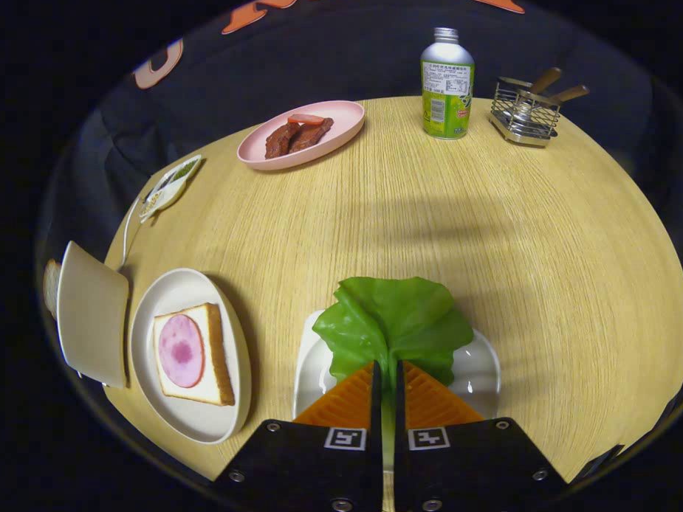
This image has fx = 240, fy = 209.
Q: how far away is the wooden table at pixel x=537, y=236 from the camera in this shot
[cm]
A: 17.2 cm.
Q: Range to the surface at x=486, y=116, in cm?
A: 27.8 cm.
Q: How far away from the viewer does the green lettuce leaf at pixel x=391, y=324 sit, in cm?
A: 14.1 cm.
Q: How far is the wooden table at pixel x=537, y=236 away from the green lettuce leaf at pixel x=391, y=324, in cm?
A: 17.0 cm.
